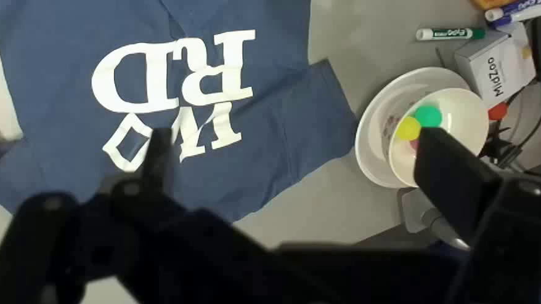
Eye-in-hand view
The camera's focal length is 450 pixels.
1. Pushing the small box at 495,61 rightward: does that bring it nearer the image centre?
no
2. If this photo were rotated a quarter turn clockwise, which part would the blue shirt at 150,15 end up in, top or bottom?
top
